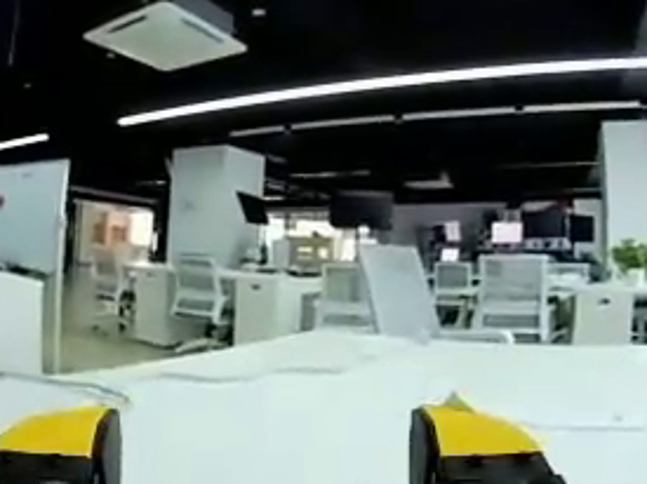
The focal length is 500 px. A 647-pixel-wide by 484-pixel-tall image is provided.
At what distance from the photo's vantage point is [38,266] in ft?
7.447

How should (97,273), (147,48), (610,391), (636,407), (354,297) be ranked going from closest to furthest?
(636,407) → (610,391) → (147,48) → (354,297) → (97,273)

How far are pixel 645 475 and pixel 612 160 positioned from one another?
18.224 ft

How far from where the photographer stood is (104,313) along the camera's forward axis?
469.2cm

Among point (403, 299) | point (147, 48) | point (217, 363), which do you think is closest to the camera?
point (217, 363)

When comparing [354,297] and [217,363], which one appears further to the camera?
[354,297]

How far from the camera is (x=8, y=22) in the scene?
705mm

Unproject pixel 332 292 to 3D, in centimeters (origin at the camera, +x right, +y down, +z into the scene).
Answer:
(8.0, 41.6, 407.0)

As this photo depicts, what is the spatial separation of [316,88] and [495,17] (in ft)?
5.583

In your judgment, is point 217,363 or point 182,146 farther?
point 182,146

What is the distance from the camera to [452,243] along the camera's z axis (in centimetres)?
524.9

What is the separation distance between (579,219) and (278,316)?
3.669m

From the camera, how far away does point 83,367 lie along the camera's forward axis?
128.26 inches

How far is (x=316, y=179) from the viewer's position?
512.9 centimetres

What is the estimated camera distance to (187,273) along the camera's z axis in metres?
4.106

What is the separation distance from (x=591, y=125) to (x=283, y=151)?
11.718 ft

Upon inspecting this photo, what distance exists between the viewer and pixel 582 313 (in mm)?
2776

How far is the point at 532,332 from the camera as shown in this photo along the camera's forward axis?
2.853 meters

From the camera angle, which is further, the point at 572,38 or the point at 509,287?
the point at 572,38

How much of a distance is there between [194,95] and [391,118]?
195.8cm

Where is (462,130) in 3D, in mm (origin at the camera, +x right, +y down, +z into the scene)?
(1525, -1177, 5148)

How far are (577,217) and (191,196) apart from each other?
4.274 metres

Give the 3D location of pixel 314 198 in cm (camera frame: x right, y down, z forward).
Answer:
(-9.6, -44.6, 509.3)
